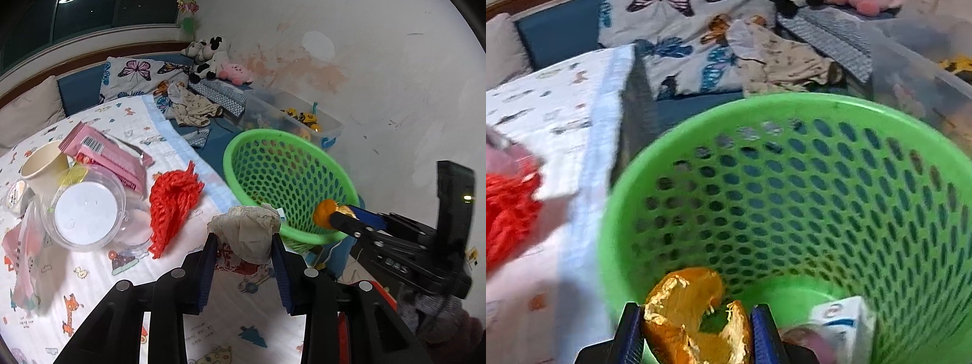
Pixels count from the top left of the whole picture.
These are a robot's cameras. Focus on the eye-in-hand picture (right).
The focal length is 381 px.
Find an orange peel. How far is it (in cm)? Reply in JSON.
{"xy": [699, 345], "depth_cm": 10.6}
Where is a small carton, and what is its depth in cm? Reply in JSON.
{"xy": [840, 327], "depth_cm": 35.1}
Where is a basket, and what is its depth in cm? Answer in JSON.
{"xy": [808, 239], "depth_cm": 40.8}
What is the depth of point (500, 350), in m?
0.192
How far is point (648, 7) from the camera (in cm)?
108.1
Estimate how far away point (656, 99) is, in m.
1.106
